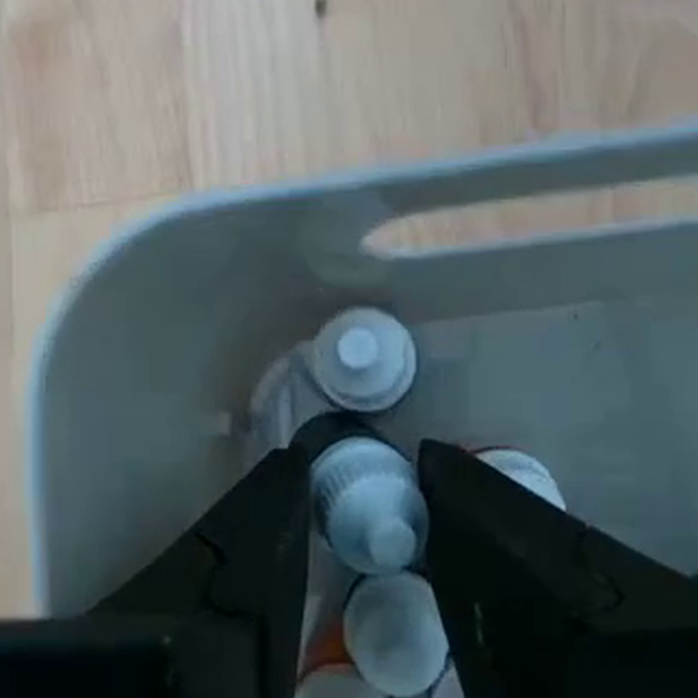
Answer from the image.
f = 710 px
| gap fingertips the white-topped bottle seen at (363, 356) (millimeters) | 17 |
